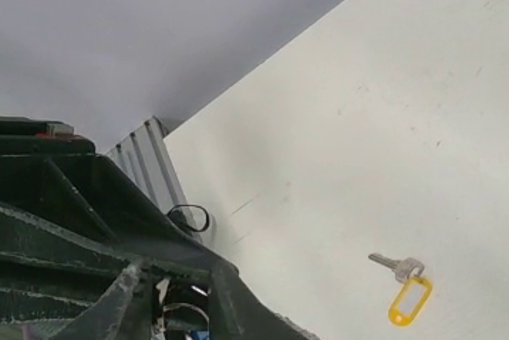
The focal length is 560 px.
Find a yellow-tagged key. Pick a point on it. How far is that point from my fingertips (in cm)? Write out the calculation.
Where the fingertips would meet: at (180, 270), depth ≈ 14.9 cm
Yellow-tagged key: at (415, 292), depth ≈ 48.4 cm
Forward = object depth − fingertip depth = 48.4 − 14.9 = 33.5 cm
Right of the fingertips ≈ 20.4 cm
Down from the fingertips ≈ 5.9 cm
Total distance = √(forward² + right² + down²) = √(33.5² + 20.4² + 5.9²) = 39.7 cm
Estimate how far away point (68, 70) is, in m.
0.786
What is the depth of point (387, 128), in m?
0.595
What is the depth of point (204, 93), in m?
0.865
